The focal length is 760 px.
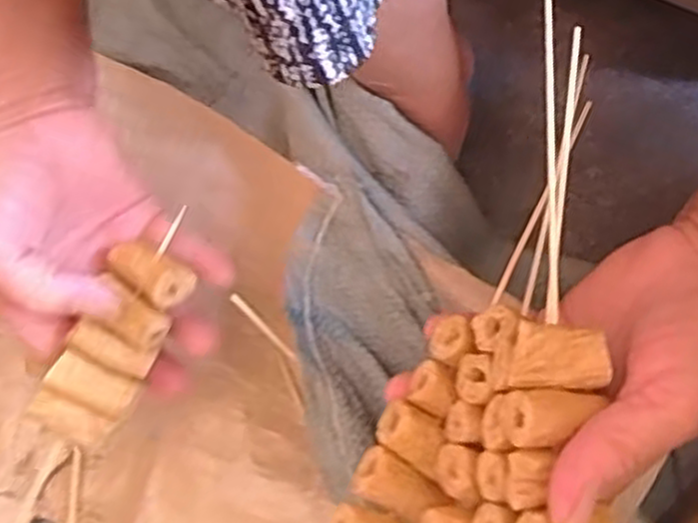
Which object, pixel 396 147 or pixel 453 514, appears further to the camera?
pixel 396 147

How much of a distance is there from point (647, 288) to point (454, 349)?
0.264 ft

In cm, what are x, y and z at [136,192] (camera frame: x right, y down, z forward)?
(-10.1, -3.6, 39.5)

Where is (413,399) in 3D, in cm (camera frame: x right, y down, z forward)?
(2.8, 5.4, 31.3)

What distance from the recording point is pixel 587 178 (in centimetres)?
49.2

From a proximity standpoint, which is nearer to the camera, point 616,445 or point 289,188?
point 616,445

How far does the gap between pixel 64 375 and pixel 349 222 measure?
14.5 cm

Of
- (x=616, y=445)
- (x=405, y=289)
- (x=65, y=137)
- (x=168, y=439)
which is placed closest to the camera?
(x=616, y=445)

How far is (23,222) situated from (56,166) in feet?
0.09

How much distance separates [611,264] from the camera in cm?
30.5

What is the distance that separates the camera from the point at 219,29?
0.55 m

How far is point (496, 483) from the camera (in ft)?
0.91

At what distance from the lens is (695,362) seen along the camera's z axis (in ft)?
0.82

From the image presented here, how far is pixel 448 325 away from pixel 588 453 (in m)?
0.09

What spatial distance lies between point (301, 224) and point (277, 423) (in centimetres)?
10.9

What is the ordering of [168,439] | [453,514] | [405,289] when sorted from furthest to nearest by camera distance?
1. [168,439]
2. [405,289]
3. [453,514]

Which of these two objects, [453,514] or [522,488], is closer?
[522,488]

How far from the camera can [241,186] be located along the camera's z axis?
0.46m

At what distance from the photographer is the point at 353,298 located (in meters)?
0.42

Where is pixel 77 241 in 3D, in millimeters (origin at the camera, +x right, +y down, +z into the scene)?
(-124, -12, 389)

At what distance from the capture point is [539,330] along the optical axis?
0.26m

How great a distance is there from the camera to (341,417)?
38.9cm

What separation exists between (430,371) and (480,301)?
3.11 inches
